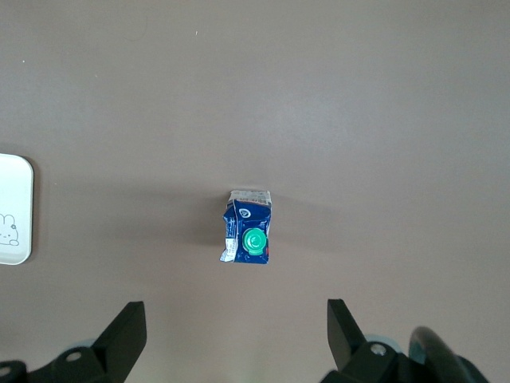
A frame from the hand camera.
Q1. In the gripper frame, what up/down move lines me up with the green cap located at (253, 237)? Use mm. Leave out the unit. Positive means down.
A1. +29

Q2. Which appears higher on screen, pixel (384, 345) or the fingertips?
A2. the fingertips

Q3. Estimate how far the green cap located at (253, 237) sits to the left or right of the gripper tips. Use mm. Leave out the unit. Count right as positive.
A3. +9

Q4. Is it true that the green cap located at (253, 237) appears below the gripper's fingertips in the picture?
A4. no

